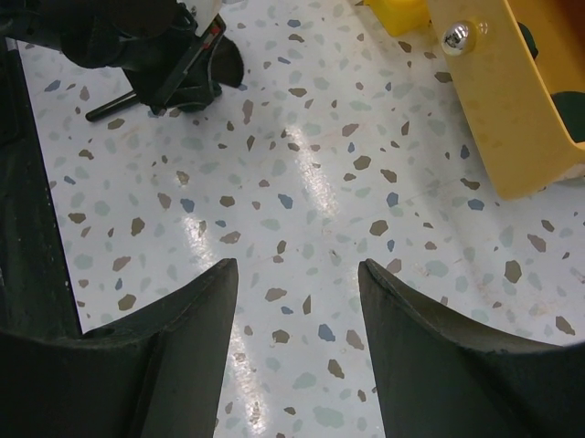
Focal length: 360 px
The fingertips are 19.9cm off the work surface.
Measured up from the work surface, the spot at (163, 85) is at 9.9cm.
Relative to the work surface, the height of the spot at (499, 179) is 11.0cm.
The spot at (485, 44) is 14.9cm above the work surface.
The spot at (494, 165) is 11.2cm above the work surface.
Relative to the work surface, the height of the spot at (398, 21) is 3.0cm.
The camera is 34.7cm above the work surface.
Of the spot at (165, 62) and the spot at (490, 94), the spot at (165, 62) is lower.
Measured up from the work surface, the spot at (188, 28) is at 13.1cm.
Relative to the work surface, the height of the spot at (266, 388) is 0.0cm.
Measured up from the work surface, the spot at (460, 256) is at 0.0cm.
